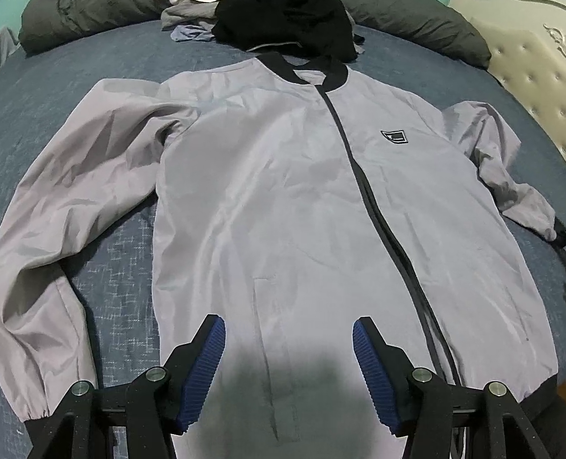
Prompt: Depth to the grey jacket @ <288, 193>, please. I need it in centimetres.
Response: 29.5 centimetres

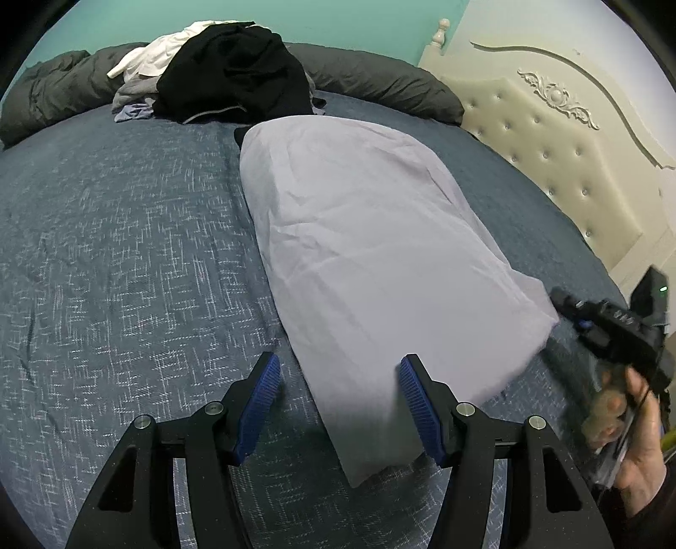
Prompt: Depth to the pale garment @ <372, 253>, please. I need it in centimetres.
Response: 16.0 centimetres

